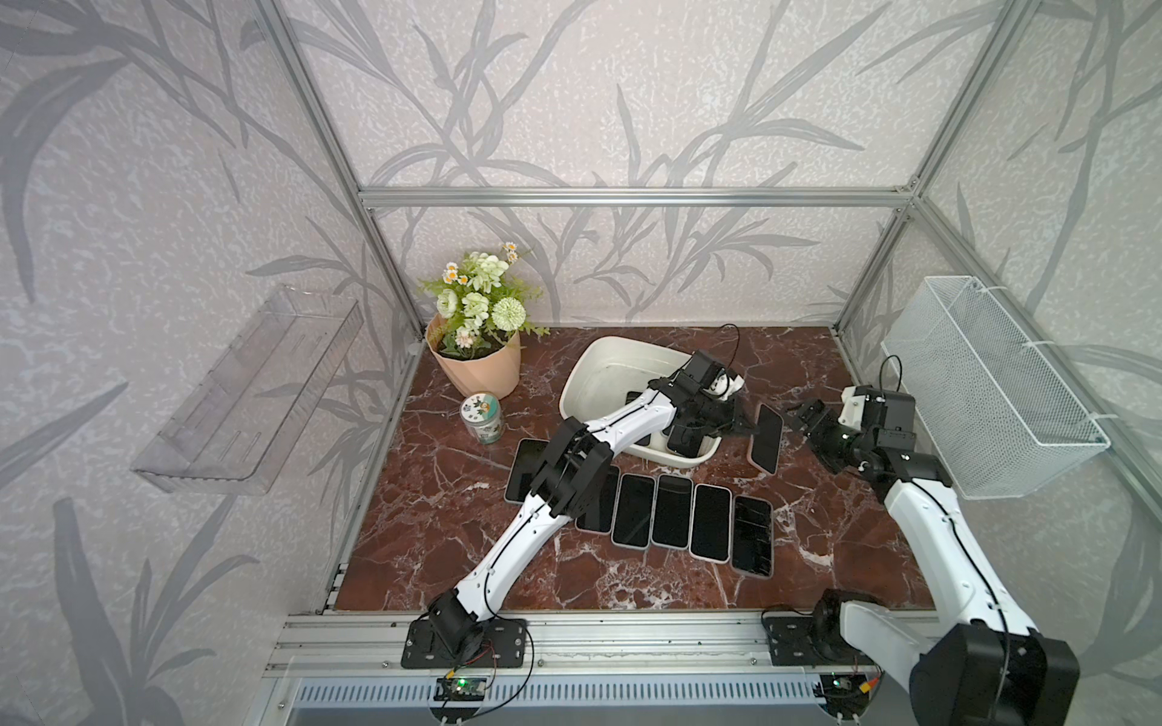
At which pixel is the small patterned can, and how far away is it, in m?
(482, 414), 0.949 m
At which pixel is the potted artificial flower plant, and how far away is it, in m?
(474, 337), 0.951 m
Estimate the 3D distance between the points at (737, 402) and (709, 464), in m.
0.177
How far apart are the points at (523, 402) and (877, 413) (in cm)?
73.6
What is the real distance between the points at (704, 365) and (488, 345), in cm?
46.1
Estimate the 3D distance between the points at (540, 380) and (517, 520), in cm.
49.2
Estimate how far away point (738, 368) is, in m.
1.140
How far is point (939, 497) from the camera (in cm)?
52.3
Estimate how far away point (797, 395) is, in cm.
108.5
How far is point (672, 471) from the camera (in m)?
0.958
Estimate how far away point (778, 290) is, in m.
1.197
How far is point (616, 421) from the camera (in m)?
0.690
